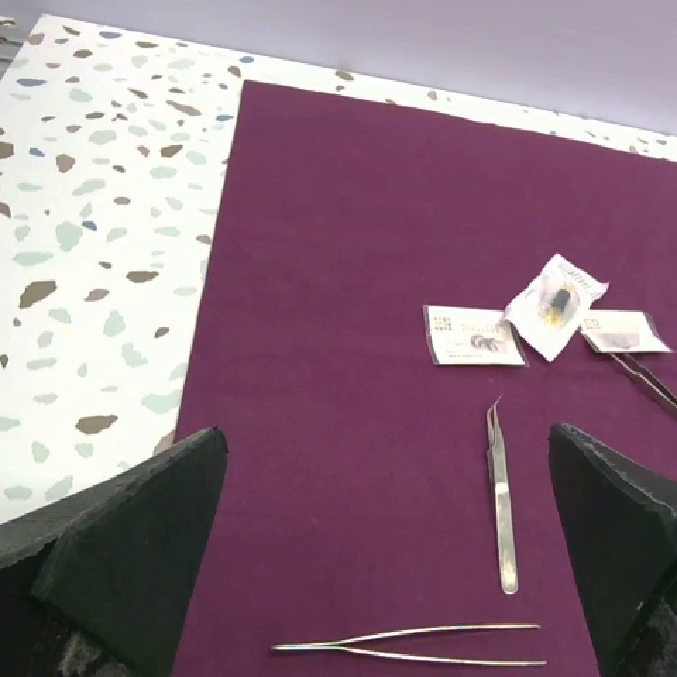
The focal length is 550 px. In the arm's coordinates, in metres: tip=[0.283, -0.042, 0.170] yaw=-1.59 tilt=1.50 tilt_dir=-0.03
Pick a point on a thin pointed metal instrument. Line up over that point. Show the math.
Thin pointed metal instrument: at (342, 645)
Spot straight below the gripper: (323, 583)
Offset right in the image ≈ 0.011 m
Offset up in the image ≈ -0.027 m
Image right, in the arm's axes = (cos(yaw), sin(yaw)) = (cos(-1.59), sin(-1.59)) = (-0.019, -1.000)
Image up, in the arm's axes = (-sin(yaw), cos(yaw)) = (1.000, -0.019)
Move = offset right × image right + offset up × image up = 0.011 × (-0.019, -1.000) + (-0.027) × (1.000, -0.019) = (-0.027, -0.010) m
New position = tip + move = (0.283, -0.042) + (-0.027, -0.010) = (0.256, -0.052) m
Length of the move = √((-0.027)² + (-0.010)²) = 0.029 m
Lined up before the move (within 0.02 m)? 0.029 ≥ 0.02, so no
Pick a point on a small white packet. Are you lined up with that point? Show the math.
Small white packet: at (547, 310)
Spot straight below the gripper: (323, 583)
Offset right in the image ≈ 0.148 m
Offset up in the image ≈ 0.204 m
Image right, in the arm's axes = (cos(yaw), sin(yaw)) = (cos(-1.59), sin(-1.59)) = (-0.019, -1.000)
Image up, in the arm's axes = (-sin(yaw), cos(yaw)) = (1.000, -0.019)
Move = offset right × image right + offset up × image up = 0.148 × (-0.019, -1.000) + 0.204 × (1.000, -0.019) = (0.201, -0.152) m
New position = tip + move = (0.283, -0.042) + (0.201, -0.152) = (0.484, -0.194) m
Length of the move = √(0.201² + (-0.152)²) = 0.252 m
Lined up (within 0.02 m)? 0.252 ≥ 0.02, so no
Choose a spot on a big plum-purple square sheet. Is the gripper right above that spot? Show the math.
Big plum-purple square sheet: at (367, 210)
Spot straight below the gripper: (323, 583)
Offset right in the image ≈ 0.006 m
Offset up in the image ≈ 0.283 m
Image right, in the arm's axes = (cos(yaw), sin(yaw)) = (cos(-1.59), sin(-1.59)) = (-0.019, -1.000)
Image up, in the arm's axes = (-sin(yaw), cos(yaw)) = (1.000, -0.019)
Move = offset right × image right + offset up × image up = 0.006 × (-0.019, -1.000) + 0.283 × (1.000, -0.019) = (0.283, -0.011) m
New position = tip + move = (0.283, -0.042) + (0.283, -0.011) = (0.566, -0.053) m
Length of the move = √(0.283² + (-0.011)²) = 0.283 m
Lined up (within 0.02 m)? 0.283 ≥ 0.02, so no
